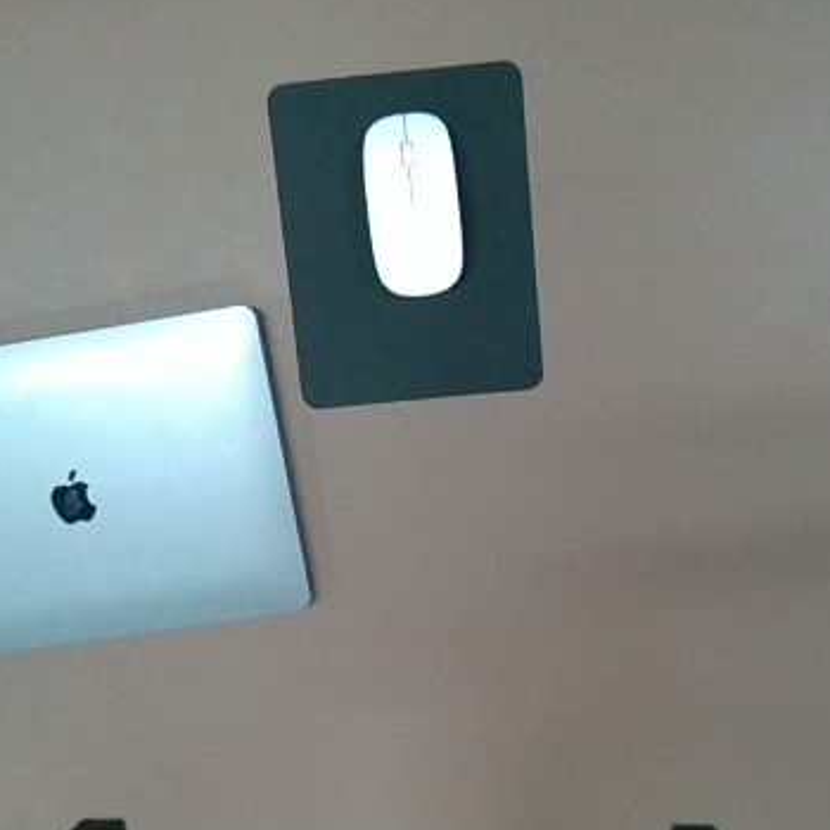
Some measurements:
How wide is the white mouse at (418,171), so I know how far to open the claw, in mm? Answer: about 59mm
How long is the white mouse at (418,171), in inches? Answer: about 4.4in
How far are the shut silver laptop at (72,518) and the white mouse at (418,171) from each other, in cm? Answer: about 33.4cm
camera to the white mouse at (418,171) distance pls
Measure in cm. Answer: about 57.9cm
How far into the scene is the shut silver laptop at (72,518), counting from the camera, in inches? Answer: about 25.2in
